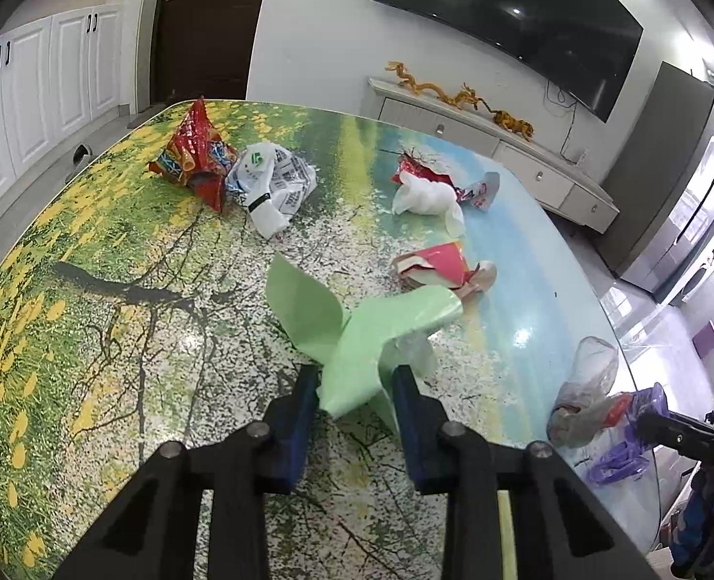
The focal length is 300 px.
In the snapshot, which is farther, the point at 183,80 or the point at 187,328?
the point at 183,80

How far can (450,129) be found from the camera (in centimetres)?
114.7

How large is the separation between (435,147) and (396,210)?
254mm

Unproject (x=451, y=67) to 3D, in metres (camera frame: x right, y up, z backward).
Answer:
(0.479, 1.128, -1.135)

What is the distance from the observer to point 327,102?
1299 mm

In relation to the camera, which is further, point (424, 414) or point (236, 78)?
point (236, 78)

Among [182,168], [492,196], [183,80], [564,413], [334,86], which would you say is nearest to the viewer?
[564,413]

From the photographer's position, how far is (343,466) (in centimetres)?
10.9

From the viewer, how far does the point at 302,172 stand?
7.83 inches

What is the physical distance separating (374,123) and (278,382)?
1.373ft

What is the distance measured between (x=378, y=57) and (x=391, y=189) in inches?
52.48

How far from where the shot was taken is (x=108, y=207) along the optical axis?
0.564ft

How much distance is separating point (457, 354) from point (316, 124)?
1.126 feet

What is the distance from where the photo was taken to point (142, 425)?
0.310 feet

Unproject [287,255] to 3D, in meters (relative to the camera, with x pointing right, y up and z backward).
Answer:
(-0.044, 0.022, -0.182)

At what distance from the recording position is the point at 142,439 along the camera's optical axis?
0.296ft

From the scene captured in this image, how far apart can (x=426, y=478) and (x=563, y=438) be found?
11.7 cm

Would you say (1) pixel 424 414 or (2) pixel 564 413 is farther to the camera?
(2) pixel 564 413

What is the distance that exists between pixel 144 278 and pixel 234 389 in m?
0.09

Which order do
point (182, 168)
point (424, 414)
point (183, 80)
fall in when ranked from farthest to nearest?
point (183, 80)
point (182, 168)
point (424, 414)

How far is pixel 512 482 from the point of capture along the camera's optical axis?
0.06 meters

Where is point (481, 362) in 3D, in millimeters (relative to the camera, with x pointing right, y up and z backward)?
(75, -44, -164)

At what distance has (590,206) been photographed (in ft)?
4.69
